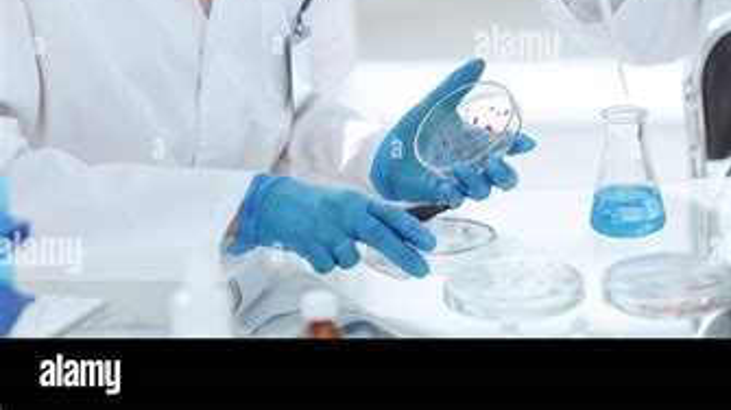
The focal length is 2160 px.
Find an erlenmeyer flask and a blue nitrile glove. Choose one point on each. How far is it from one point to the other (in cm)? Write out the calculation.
Erlenmeyer flask: at (627, 179), depth: about 171.3 cm
Blue nitrile glove: at (328, 225), depth: about 159.8 cm
Offset in the image plane: about 22.9 cm
Depth offset = 171.3 - 159.8 = 11.5 cm
Distance = sqrt(offset in the image plane^2 + depth offset^2) = sqrt(22.9^2 + 11.5^2) = 25.6 cm
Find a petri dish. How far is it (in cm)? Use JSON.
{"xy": [513, 291], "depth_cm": 153.5}
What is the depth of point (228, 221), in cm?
163.0
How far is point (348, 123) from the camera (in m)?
1.894
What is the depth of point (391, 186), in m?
1.786
